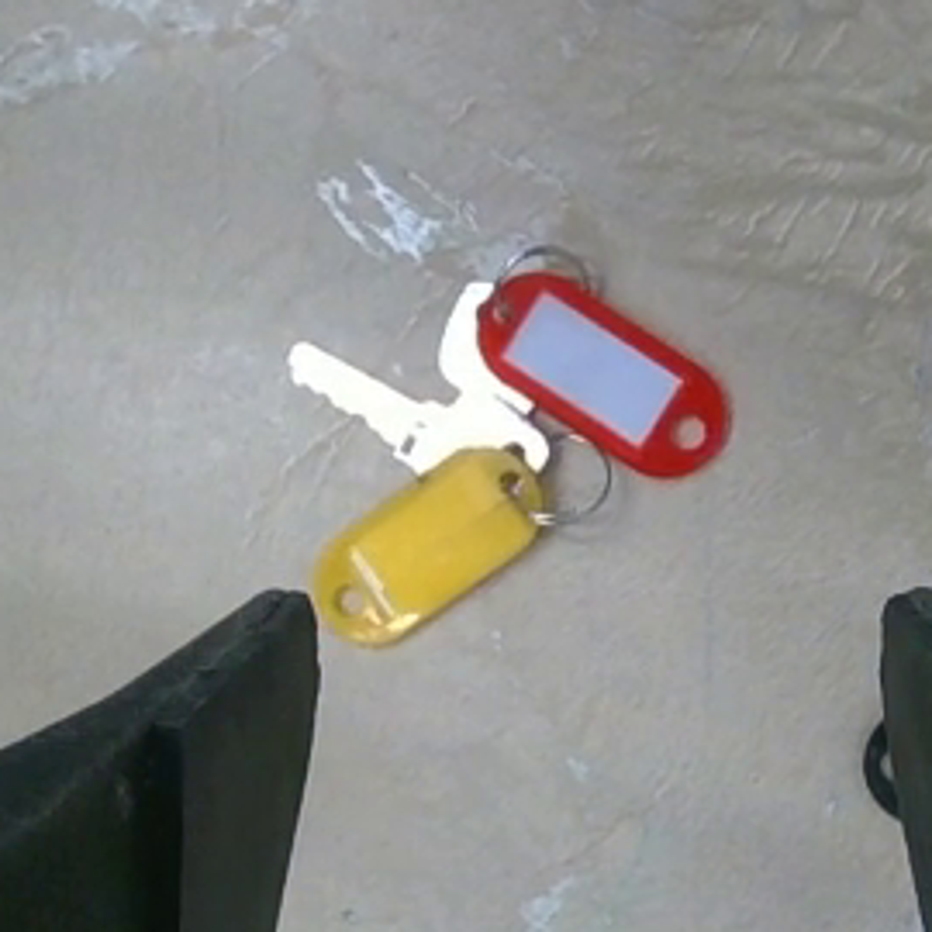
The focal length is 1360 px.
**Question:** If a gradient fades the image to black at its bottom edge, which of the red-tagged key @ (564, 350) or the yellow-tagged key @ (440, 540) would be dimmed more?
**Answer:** the yellow-tagged key

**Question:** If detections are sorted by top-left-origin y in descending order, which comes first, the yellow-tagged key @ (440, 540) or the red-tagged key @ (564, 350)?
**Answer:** the yellow-tagged key

